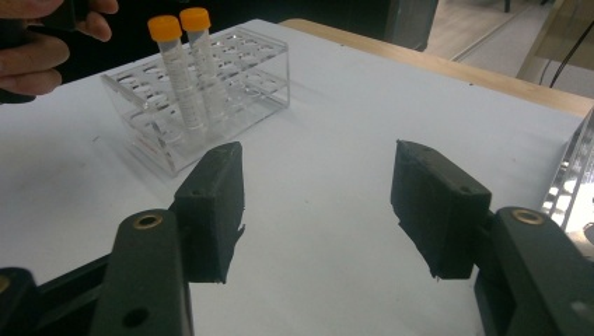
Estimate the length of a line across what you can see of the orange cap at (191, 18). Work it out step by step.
Actual size ≈ 1.9 cm
Edges: (181, 18), (208, 18)
Apparent size = 208 - 181 = 27 px
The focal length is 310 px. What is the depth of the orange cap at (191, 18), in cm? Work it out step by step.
Depth = focal length × actual size / apparent size = 310 × 1.9 / 27 = 21.8 cm
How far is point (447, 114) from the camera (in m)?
0.34
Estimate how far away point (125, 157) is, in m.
0.29
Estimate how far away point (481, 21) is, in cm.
257.4
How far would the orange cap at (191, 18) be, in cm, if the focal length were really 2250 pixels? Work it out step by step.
Depth = focal length × actual size / apparent size = 2250 × 1.9 / 27 = 158.3 cm
